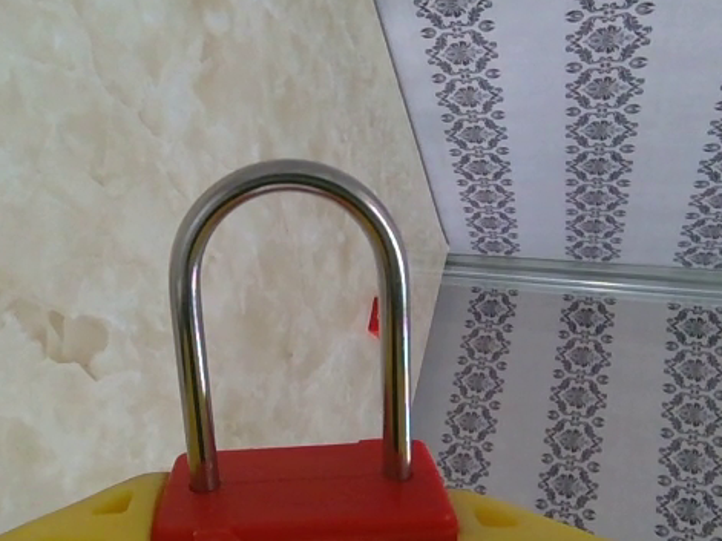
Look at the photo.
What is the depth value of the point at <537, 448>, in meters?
0.814 meters or so.
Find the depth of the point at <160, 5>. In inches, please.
It's about 12.2 inches away.
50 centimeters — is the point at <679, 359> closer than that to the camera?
no
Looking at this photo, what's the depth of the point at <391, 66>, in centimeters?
64.2 centimeters.
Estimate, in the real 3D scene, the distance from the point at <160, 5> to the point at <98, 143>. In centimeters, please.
It's about 8.7 centimeters.
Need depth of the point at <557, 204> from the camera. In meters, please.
Approximately 0.806 meters.
